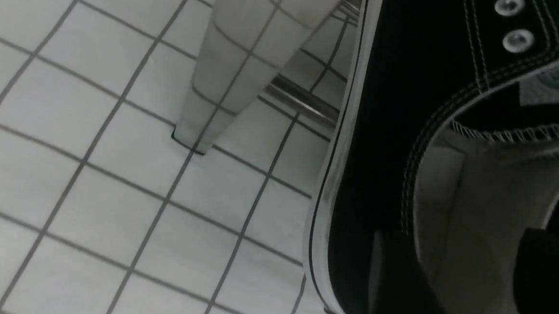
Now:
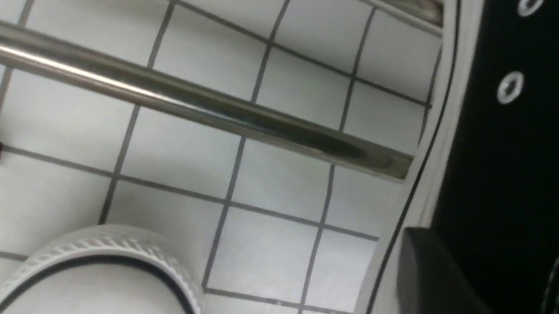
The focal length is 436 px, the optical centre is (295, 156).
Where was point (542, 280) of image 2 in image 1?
on the gripper
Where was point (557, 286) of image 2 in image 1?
on the gripper
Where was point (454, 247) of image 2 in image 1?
on the gripper
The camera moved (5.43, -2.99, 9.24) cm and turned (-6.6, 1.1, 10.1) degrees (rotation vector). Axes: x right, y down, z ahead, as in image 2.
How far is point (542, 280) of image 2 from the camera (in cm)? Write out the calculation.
Same point in image 1: it moves with the camera, so can't triangulate
Estimated depth ~ 9.4 cm
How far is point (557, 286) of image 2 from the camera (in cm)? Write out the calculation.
Same point in image 1: it moves with the camera, so can't triangulate
Estimated depth ~ 9.1 cm
